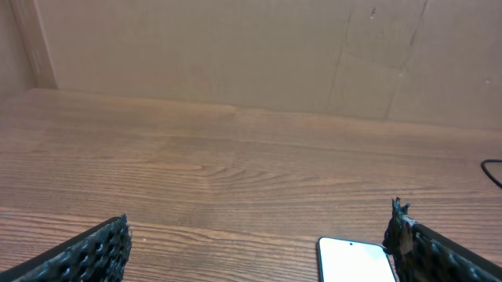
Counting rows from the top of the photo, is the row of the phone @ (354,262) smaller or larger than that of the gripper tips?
larger
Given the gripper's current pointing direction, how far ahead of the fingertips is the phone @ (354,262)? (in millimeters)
roughly 119 millimeters
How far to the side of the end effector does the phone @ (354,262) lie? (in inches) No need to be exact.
right: 4 inches
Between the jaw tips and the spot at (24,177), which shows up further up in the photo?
the spot at (24,177)
